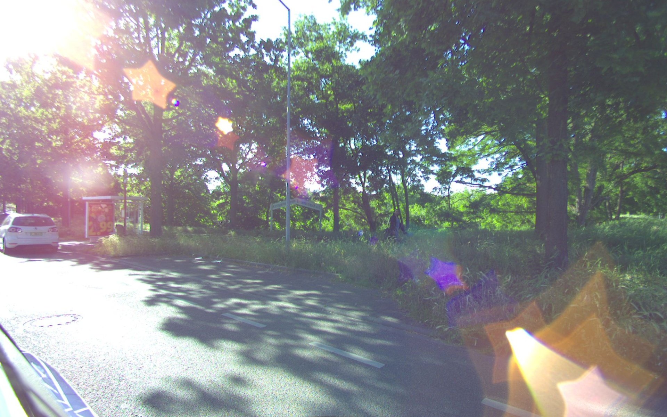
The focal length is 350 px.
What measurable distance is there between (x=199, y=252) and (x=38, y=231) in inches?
248

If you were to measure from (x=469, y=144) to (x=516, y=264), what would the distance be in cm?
2360

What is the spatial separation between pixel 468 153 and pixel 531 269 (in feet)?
69.8

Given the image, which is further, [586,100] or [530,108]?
[530,108]

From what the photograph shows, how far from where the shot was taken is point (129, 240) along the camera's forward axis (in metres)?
13.0

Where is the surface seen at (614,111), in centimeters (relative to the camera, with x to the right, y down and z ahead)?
(530, -173, 642)

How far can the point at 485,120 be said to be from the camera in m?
8.16

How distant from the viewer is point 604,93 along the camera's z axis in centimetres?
444

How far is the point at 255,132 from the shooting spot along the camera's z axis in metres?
13.1

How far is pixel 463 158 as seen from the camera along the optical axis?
82.5 feet

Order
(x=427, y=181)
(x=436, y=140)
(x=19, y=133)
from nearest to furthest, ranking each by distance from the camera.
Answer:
(x=436, y=140)
(x=427, y=181)
(x=19, y=133)

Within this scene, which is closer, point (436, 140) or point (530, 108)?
point (530, 108)

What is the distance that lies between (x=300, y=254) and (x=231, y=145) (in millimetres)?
13228

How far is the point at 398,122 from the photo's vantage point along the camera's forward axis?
5.34 m

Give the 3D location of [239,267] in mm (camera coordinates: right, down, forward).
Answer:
(-2612, 1705, 10207)

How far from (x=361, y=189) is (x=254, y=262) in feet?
49.8

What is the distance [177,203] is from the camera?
3546 centimetres

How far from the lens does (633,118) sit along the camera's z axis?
6319 mm

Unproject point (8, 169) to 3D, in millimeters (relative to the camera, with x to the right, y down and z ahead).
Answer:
(-31566, -3599, 34158)

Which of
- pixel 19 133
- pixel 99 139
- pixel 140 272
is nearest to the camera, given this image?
pixel 140 272

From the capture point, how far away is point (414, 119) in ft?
15.2

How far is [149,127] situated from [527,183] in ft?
77.0

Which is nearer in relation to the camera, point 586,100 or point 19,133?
point 586,100
